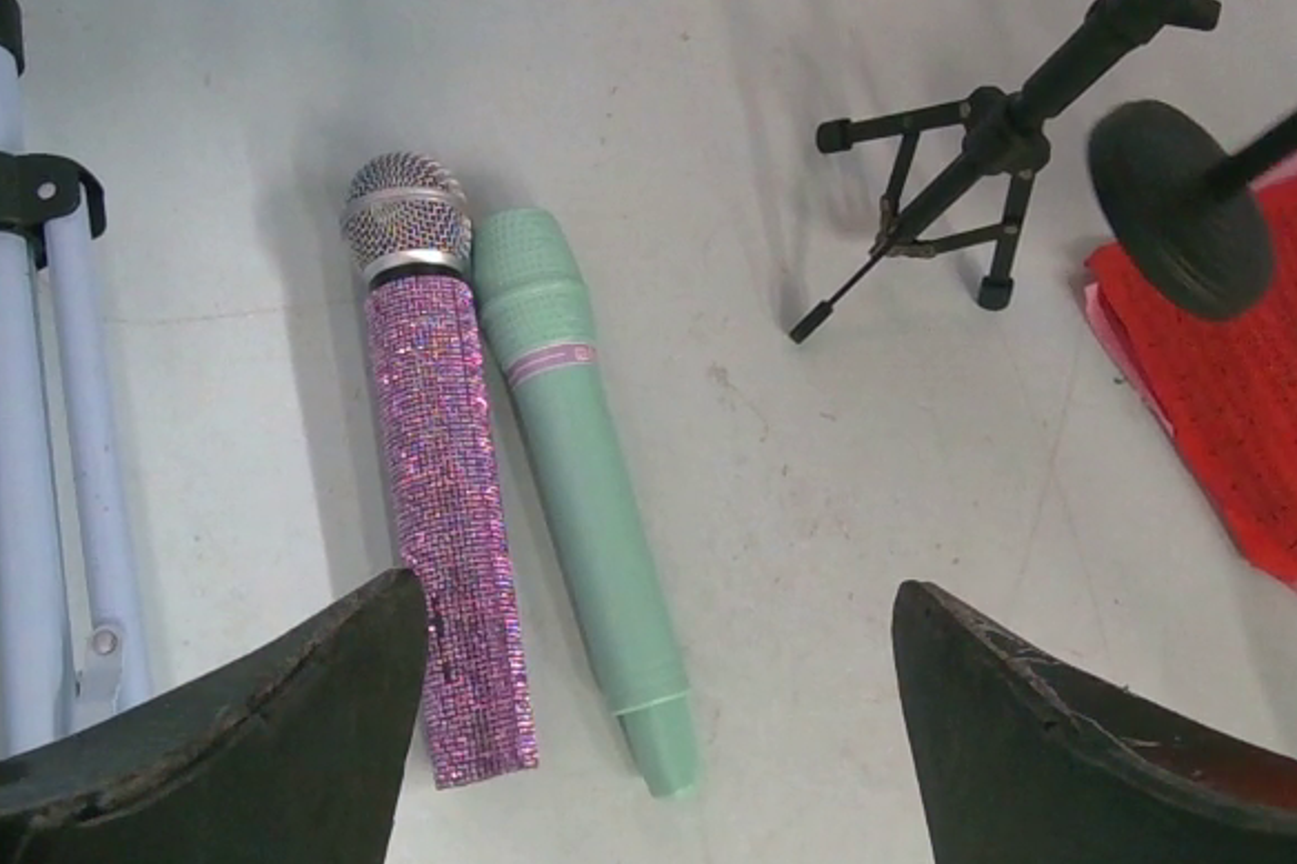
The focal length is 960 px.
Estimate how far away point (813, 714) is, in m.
0.399
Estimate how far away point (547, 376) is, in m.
0.366
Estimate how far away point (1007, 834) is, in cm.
10.1
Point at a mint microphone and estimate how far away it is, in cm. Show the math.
Position in the image: (525, 276)
Edges: (509, 211), (660, 796)
Size in pixels = √((660 - 509)² + (796 - 211)²) = 604 px
Real size ≈ 23.1 cm
Depth = focal length × real size / size in pixels = 960 × 23.1 / 604 = 36.7 cm
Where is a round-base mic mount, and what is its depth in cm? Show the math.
Position in the image: (1187, 220)
Edges: (1114, 110), (1246, 308)
Size in pixels = √((1246 - 1114)² + (308 - 110)²) = 238 px
Real size ≈ 10.8 cm
Depth = focal length × real size / size in pixels = 960 × 10.8 / 238 = 43.6 cm
